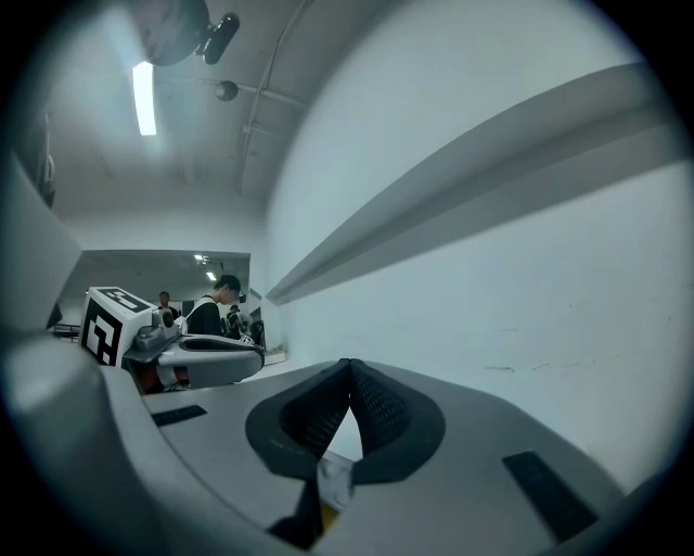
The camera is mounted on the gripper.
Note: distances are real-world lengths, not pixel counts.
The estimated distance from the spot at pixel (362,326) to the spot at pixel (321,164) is 79.2 cm.
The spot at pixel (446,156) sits 28.4 cm from the camera.
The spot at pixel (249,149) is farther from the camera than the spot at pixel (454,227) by 93.4 cm.
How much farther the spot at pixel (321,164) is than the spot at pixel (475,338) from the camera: 36.2 cm.
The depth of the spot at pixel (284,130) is 124.0 cm.
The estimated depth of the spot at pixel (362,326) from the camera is 70.4 cm.
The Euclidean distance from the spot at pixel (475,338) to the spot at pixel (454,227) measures 29.9 cm.
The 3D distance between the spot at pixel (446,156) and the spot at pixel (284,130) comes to 174.0 cm.
